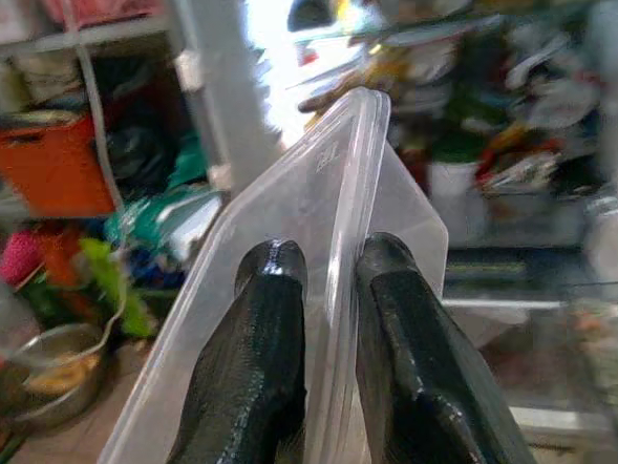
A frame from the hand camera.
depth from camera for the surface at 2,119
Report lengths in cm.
81.8 cm
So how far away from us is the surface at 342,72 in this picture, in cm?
61.4 cm
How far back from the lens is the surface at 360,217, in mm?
101 mm
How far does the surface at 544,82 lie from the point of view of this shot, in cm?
55.4 cm
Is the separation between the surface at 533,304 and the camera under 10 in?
no
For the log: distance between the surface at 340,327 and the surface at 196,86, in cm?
46.1 cm
